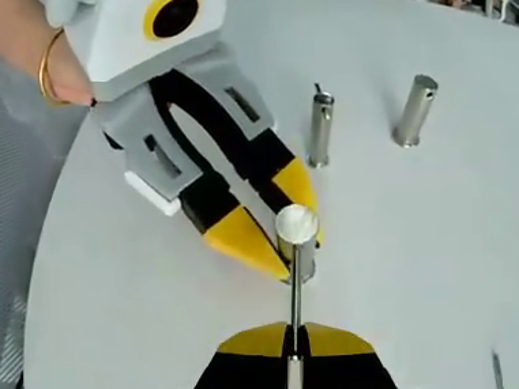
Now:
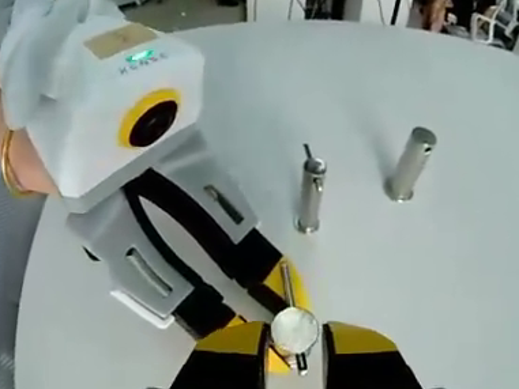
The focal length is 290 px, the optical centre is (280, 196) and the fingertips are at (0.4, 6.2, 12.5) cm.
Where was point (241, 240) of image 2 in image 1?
[255, 137]
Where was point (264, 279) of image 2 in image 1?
[273, 177]
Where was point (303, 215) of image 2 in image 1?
[313, 151]
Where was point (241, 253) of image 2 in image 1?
[254, 153]
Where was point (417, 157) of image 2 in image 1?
[420, 102]
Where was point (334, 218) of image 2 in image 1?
[342, 154]
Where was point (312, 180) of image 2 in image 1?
[321, 110]
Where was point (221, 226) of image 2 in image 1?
[237, 123]
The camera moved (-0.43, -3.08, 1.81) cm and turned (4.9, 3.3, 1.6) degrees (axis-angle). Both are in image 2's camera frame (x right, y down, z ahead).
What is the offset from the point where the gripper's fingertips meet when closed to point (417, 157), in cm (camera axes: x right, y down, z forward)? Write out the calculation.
In image 1: (420, 102)
Lens distortion: too large to triangulate
Depth by eye: about 18.7 cm
Right of the camera: about 9.6 cm
Down from the camera: about -2.8 cm
Offset = (right, down, depth) - fingertips = (9.6, -2.8, 18.7) - (0.4, 6.2, 12.5) = (9.2, -9.0, 6.2) cm
Between the fingers? no
